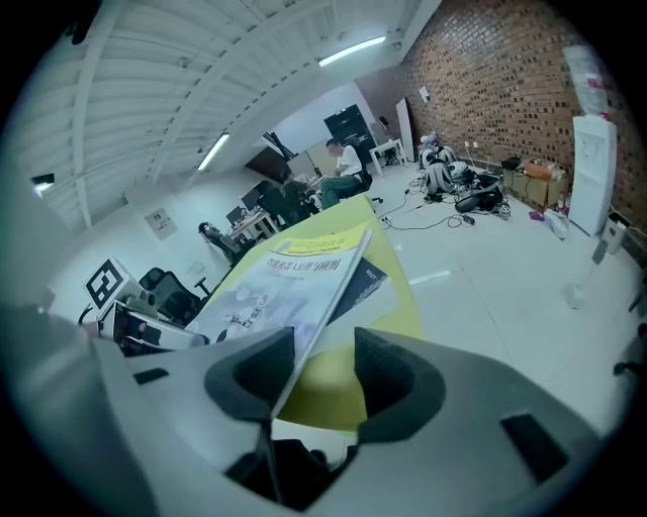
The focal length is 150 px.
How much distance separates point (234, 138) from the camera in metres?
2.892

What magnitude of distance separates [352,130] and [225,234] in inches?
182.94

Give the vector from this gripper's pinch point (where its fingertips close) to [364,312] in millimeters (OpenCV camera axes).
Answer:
(47, 0, 30)

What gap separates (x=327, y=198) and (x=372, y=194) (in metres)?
1.283

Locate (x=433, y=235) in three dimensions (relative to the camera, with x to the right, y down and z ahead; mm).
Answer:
(1047, -197, 1253)

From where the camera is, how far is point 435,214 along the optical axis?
144.9 cm

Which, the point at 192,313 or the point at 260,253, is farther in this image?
the point at 192,313

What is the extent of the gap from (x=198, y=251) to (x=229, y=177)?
2658 millimetres

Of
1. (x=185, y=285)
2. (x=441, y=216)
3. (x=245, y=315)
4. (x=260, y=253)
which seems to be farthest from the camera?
(x=185, y=285)

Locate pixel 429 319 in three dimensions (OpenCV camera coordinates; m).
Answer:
(0.658, 0.387, 0.790)

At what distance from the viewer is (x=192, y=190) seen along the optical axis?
300.6 cm

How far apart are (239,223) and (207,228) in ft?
3.056

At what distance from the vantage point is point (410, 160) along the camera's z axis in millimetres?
3491

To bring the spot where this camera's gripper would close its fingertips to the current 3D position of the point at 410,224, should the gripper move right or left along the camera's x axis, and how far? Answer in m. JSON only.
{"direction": "right", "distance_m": 0.996}

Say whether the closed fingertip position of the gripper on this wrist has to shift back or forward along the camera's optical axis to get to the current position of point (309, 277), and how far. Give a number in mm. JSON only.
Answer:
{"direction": "forward", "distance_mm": 74}

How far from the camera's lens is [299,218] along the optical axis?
2.233 m

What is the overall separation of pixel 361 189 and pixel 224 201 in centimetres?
374.0

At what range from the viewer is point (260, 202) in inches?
81.81

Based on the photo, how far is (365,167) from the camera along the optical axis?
6.876 ft

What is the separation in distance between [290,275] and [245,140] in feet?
14.880

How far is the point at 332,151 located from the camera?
2.052 meters

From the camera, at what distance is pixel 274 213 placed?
7.112 ft

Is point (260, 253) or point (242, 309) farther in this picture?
point (260, 253)

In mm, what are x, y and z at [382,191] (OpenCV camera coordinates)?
(1172, -1263, 2715)

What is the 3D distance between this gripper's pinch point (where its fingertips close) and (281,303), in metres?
0.071

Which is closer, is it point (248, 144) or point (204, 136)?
point (204, 136)

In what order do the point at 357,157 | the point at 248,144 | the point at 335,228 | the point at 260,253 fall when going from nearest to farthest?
the point at 335,228, the point at 260,253, the point at 357,157, the point at 248,144
